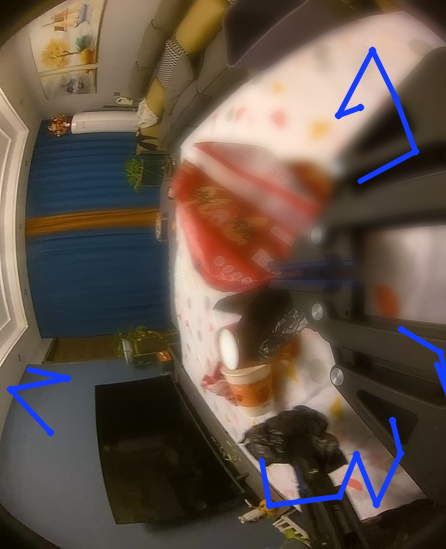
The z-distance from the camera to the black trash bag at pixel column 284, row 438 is 0.13 metres.
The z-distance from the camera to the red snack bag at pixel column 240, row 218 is 0.14 metres.
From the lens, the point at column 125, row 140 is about 2.52 metres away.
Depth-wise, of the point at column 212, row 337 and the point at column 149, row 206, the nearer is the point at column 212, row 337.
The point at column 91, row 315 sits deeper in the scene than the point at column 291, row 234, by 2.66 metres.
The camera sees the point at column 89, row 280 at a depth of 2.71 metres.
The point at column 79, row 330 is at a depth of 2.72 metres.
